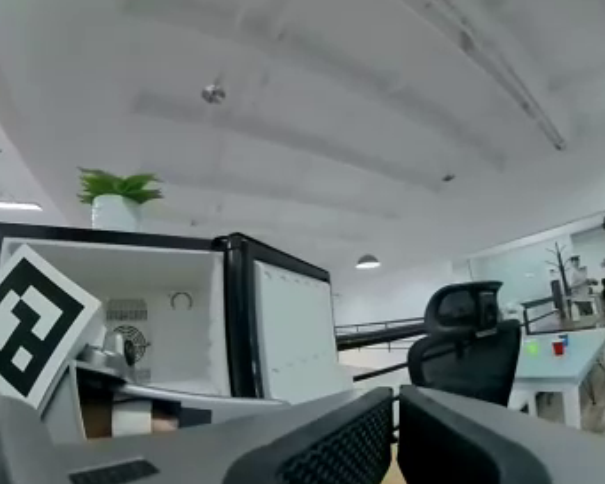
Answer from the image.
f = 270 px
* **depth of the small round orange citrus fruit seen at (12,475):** No small round orange citrus fruit in this image.
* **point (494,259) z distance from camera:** 3.64 m.
